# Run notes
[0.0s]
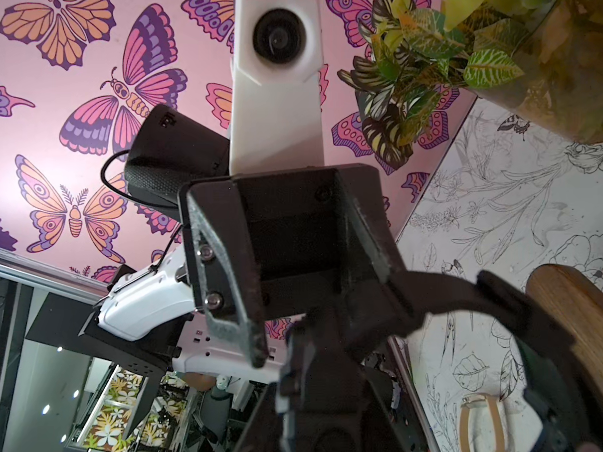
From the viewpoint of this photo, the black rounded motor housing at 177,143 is 223 mm away.
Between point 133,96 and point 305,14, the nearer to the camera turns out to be point 305,14.
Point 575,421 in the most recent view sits 81 mm from the camera.
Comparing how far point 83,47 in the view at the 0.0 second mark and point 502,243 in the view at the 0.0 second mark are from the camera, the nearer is point 502,243 in the view at the 0.0 second mark.
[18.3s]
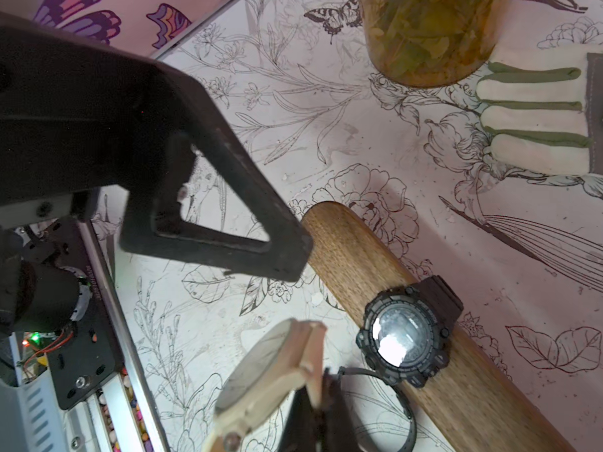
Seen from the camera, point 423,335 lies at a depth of 199 mm.
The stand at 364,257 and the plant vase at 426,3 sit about 202 mm from each other.
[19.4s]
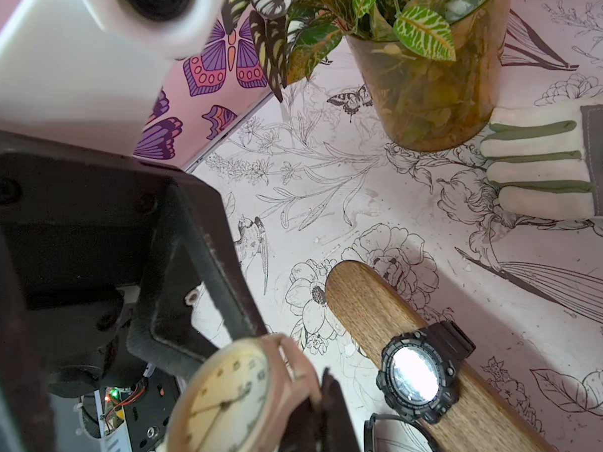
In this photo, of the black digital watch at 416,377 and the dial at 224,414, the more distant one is the black digital watch.
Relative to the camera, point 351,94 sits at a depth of 502 mm.
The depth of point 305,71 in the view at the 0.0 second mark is 143 mm.
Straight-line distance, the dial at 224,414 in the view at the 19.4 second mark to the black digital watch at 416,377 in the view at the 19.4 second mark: 191 mm.
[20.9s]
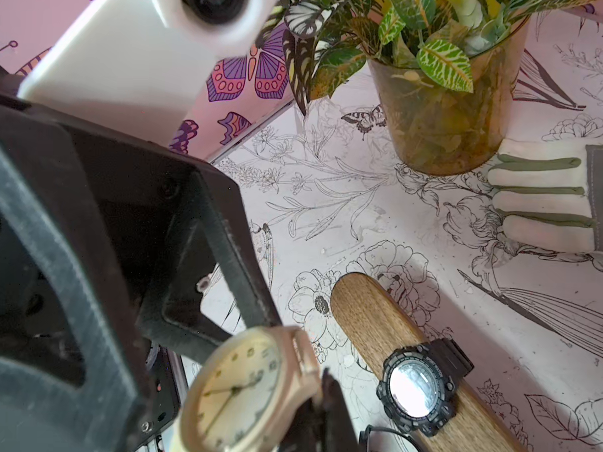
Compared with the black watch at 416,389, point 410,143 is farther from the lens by 151 mm.
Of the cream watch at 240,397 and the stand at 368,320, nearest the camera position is the cream watch.
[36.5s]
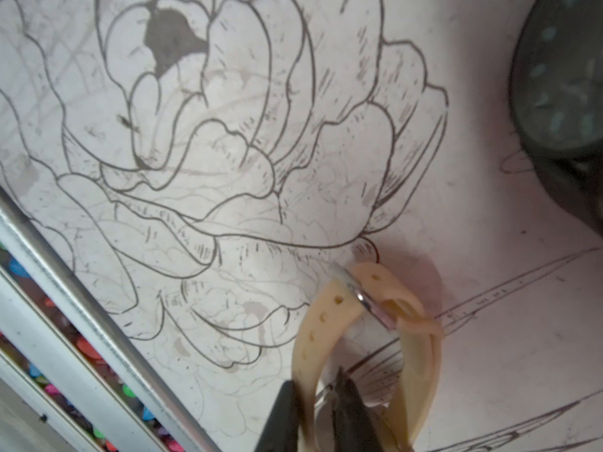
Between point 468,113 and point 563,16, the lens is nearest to point 563,16.
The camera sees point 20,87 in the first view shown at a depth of 643 mm.
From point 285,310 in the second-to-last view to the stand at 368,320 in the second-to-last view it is 153 mm.
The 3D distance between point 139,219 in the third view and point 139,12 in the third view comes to 63 mm.
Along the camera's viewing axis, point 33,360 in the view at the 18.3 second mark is 377 mm out.
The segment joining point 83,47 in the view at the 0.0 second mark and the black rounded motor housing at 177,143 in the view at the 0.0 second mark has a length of 564 mm.
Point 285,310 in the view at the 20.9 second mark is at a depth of 420 mm.
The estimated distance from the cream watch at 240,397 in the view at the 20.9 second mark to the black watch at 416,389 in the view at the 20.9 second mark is 200 mm.
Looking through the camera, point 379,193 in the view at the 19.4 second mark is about 414 mm away.
